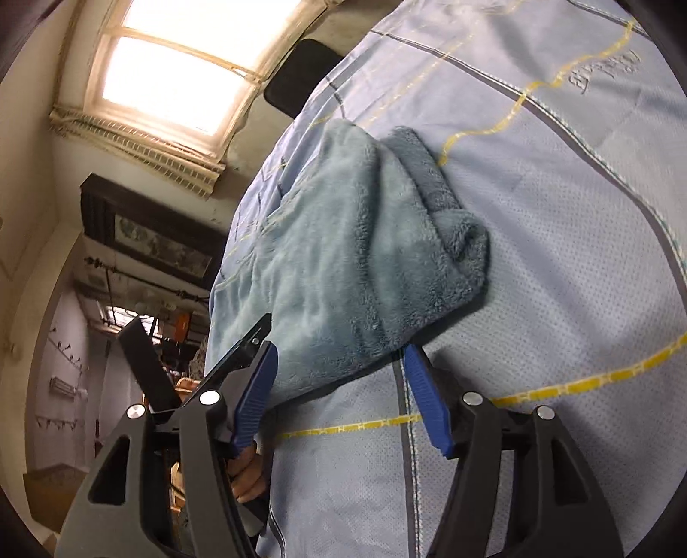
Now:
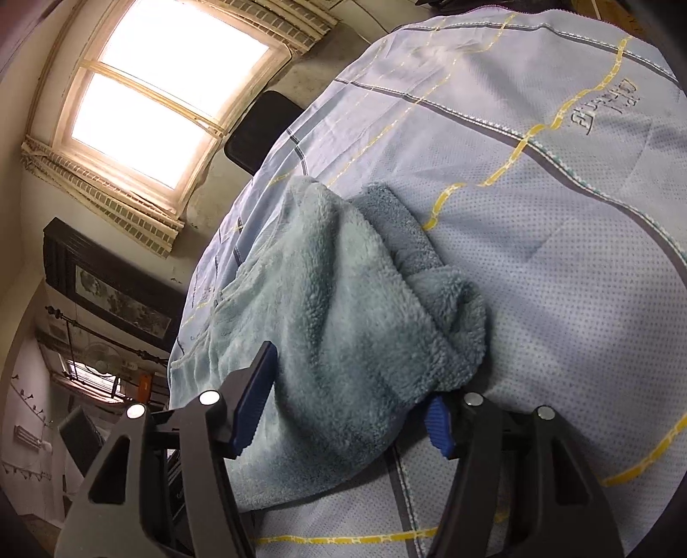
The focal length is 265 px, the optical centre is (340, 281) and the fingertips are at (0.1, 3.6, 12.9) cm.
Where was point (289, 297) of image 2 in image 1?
[332, 214]
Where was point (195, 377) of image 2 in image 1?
[238, 295]
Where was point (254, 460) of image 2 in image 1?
[293, 345]
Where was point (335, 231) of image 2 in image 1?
[378, 170]
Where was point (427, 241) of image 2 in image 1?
[443, 180]
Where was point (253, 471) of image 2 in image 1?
[290, 354]
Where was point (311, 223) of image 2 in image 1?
[359, 161]
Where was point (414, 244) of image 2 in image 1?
[433, 183]
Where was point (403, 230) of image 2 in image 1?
[423, 168]
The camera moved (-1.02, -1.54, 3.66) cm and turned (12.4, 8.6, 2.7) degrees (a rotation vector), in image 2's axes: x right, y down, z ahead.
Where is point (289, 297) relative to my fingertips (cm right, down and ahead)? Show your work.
Same point in image 1: (332, 214)
Lens distortion: too large to triangulate
Depth ≈ 12.1 cm
Right of the camera = (x - centre x) × depth / focal length = (289 - 340) × 12.1 / 265 = -2.3 cm
Down from the camera = (y - centre y) × depth / focal length = (297 - 281) × 12.1 / 265 = 0.7 cm
From the fingertips = (right, down, depth) - fingertips = (-2.3, 0.7, 12.1) - (0.1, 3.6, 12.9) = (-2.4, -2.9, -0.8) cm
Would closing now pinch that exact spot? no
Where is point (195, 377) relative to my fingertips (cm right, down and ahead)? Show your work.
Same point in image 1: (238, 295)
Lens distortion: too large to triangulate
Depth ≈ 25.3 cm
Right of the camera ≈ -16.5 cm
Down from the camera ≈ 10.9 cm
From the fingertips = (right, down, depth) - fingertips = (-16.5, 10.9, 25.3) - (0.1, 3.6, 12.9) = (-16.6, 7.3, 12.4) cm
Would closing now pinch that exact spot? no
